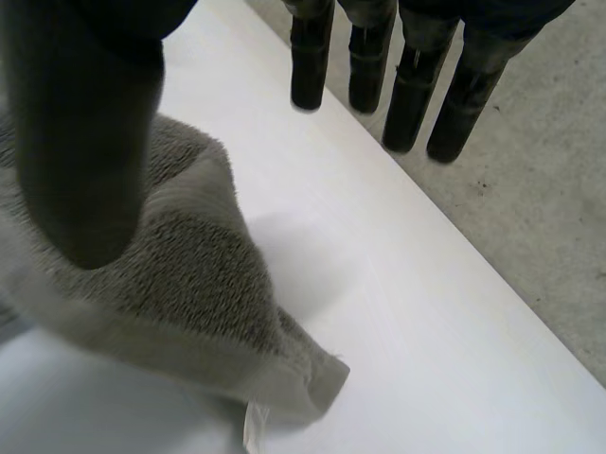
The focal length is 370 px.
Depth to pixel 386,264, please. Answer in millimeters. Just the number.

401

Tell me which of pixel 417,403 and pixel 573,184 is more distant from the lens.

pixel 573,184

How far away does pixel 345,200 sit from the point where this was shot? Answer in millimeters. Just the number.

447

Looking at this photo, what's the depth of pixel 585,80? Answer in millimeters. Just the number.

493

